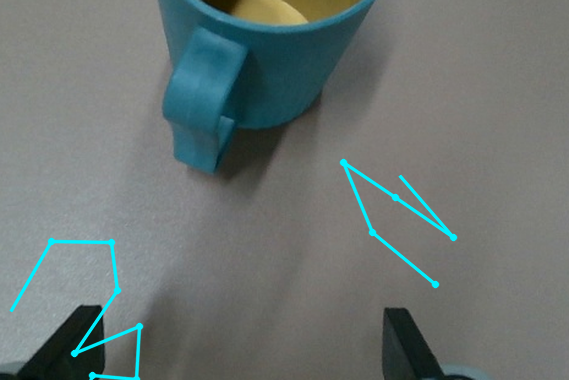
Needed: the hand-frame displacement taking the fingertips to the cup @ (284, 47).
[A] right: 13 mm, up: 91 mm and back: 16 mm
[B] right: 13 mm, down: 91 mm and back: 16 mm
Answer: [A]
